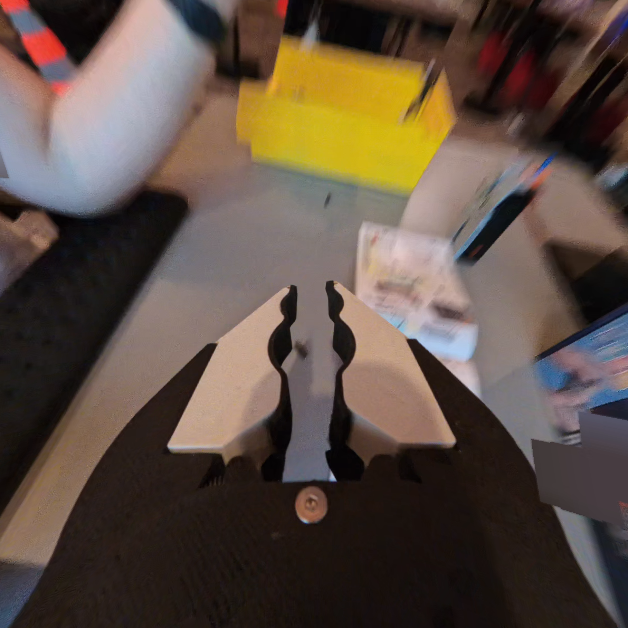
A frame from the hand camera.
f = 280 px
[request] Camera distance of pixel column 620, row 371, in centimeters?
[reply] 20.9 cm
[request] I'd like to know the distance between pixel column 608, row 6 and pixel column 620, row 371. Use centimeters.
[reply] 397.1 cm
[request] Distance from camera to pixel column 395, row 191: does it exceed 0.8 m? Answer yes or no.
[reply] No
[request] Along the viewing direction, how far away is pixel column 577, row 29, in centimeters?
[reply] 201.5 cm
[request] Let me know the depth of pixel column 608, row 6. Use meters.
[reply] 2.255 m
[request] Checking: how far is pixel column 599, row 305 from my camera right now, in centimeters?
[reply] 35.5 cm
